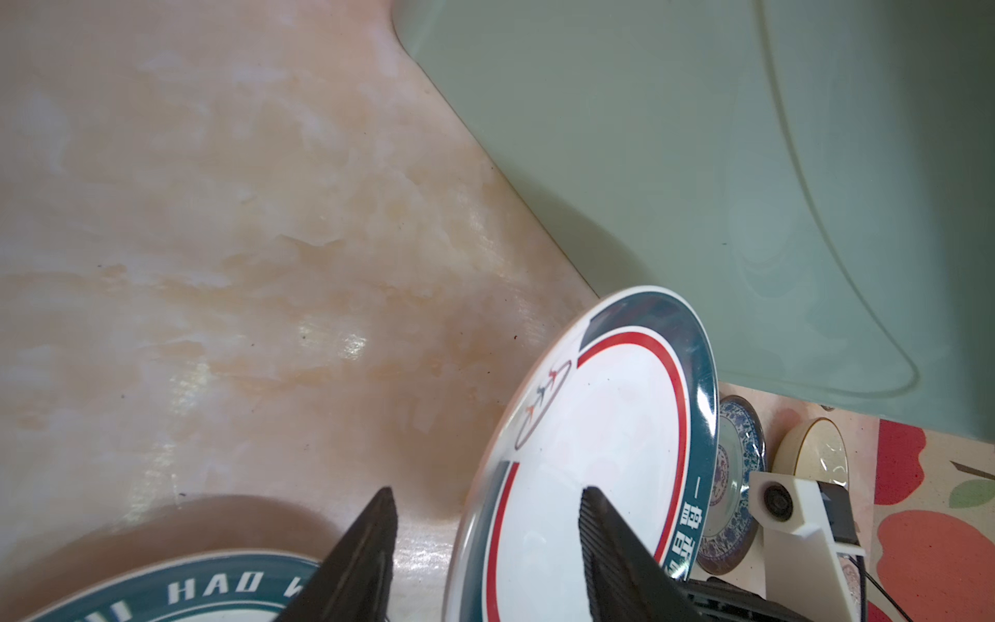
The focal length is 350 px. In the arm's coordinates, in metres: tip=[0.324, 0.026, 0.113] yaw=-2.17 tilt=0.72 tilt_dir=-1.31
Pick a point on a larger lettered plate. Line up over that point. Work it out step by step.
Larger lettered plate: pixel (609, 415)
Spot straight below the gripper: (487, 505)
Gap right in the picture: about 0.076 m
Gap up in the picture: about 0.008 m
Picture right, in the arm's axes = (cos(yaw), sin(yaw)) = (cos(-2.17), sin(-2.17)) = (-0.564, -0.826)
Picture up, in the arm's axes = (-sin(yaw), cos(yaw)) = (0.826, -0.564)
Move = gap right * picture right + gap up * picture up = 0.076 * (-0.564, -0.826) + 0.008 * (0.826, -0.564) = (-0.036, -0.067) m
Target = tip + move = (0.324, 0.026) + (-0.036, -0.067) = (0.288, -0.041) m
Length of the move = sqrt((-0.036)^2 + (-0.067)^2) = 0.076 m
Lined up before the move (within 0.02 m)? 0.076 >= 0.02, so no
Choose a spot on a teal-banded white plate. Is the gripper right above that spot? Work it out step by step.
Teal-banded white plate: pixel (233, 586)
Spot straight below the gripper: (487, 505)
Gap right in the picture: about -0.064 m
Gap up in the picture: about -0.052 m
Picture right, in the arm's axes = (cos(yaw), sin(yaw)) = (cos(-2.17), sin(-2.17)) = (-0.564, -0.826)
Picture up, in the arm's axes = (-sin(yaw), cos(yaw)) = (0.826, -0.564)
Move = gap right * picture right + gap up * picture up = -0.064 * (-0.564, -0.826) + (-0.052) * (0.826, -0.564) = (-0.007, 0.082) m
Target = tip + move = (0.324, 0.026) + (-0.007, 0.082) = (0.317, 0.108) m
Length of the move = sqrt((-0.007)^2 + 0.082^2) = 0.082 m
Lined up (within 0.02 m)? 0.082 >= 0.02, so no
